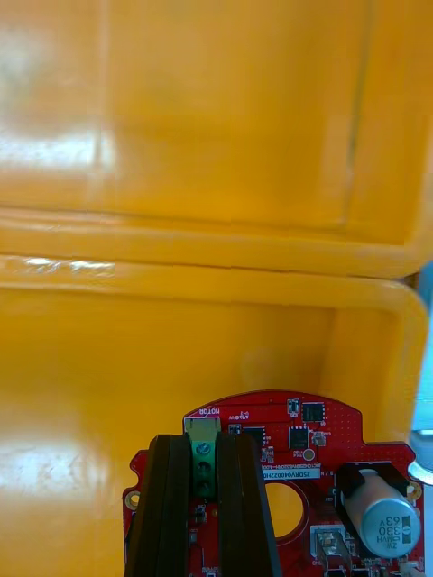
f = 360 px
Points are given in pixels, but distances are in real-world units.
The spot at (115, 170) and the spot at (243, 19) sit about 112 mm from each other.
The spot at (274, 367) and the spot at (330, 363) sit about 37 mm from each other.
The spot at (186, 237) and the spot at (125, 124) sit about 95 mm from each other.
